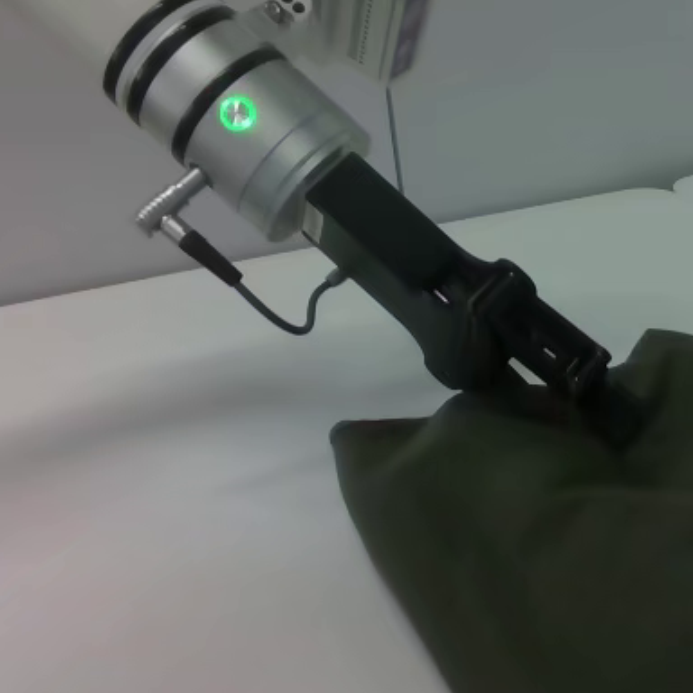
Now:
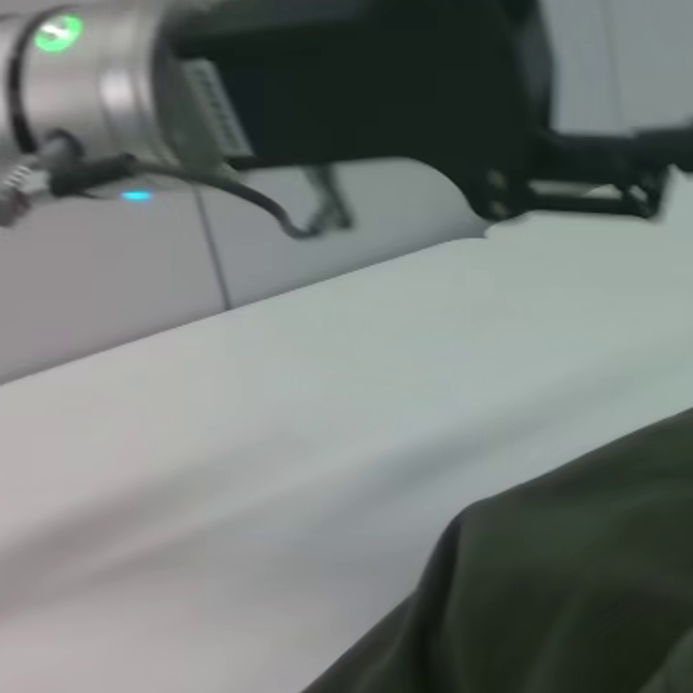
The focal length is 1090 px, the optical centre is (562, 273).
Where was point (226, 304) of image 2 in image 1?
hidden
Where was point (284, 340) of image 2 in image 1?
hidden
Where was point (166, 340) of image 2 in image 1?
hidden
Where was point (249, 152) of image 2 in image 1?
moved
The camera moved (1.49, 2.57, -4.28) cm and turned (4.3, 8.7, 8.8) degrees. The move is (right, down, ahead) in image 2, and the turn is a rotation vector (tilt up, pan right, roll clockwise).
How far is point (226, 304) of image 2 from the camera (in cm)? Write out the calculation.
In image 1: hidden, so can't triangulate
Depth by eye: about 81.8 cm
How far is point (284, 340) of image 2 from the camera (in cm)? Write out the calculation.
In image 1: hidden, so can't triangulate
Depth by eye: about 73.0 cm
